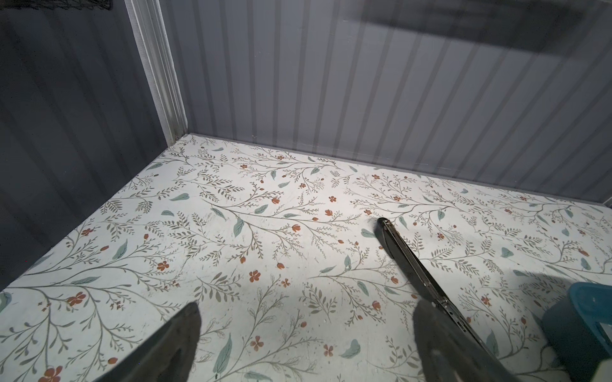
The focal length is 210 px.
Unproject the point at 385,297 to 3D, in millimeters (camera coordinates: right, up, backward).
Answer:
(113, -143, -308)

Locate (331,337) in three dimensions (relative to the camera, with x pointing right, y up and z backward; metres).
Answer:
(0.031, -0.167, -0.263)

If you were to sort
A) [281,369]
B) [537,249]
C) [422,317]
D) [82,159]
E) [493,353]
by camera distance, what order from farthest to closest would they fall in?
[537,249] → [82,159] → [493,353] → [281,369] → [422,317]

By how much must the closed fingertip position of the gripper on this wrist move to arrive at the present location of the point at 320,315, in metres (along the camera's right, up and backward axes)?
(0.019, -0.100, -0.185)

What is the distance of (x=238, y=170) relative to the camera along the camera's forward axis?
476 millimetres

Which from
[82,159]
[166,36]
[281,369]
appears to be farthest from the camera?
[166,36]

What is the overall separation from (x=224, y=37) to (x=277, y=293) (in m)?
0.496

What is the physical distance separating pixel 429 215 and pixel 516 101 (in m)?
0.309

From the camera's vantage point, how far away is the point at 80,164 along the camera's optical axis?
0.372 metres

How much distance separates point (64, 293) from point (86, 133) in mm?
256

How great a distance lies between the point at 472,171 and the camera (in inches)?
23.00

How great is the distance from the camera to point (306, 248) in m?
0.350

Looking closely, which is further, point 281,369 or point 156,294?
point 156,294

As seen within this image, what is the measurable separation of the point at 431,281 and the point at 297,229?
0.699ft

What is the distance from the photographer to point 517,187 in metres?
0.594

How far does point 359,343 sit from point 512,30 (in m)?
0.576

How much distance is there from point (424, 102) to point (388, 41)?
0.155m

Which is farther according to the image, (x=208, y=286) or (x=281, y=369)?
(x=208, y=286)

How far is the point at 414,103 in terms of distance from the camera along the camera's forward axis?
49.9cm

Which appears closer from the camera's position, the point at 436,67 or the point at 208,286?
the point at 208,286

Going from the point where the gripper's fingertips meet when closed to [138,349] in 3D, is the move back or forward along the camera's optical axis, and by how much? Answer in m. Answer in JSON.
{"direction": "back", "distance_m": 0.027}

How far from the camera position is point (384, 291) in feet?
1.030

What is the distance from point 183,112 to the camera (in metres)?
0.577

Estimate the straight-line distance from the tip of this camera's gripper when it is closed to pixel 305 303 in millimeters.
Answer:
214

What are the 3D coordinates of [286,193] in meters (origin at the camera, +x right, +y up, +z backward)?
(-0.042, -0.005, -0.442)

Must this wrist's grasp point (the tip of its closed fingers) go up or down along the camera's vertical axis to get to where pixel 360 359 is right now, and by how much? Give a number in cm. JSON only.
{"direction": "down", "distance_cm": 13.2}

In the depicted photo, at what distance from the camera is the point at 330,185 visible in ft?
1.570
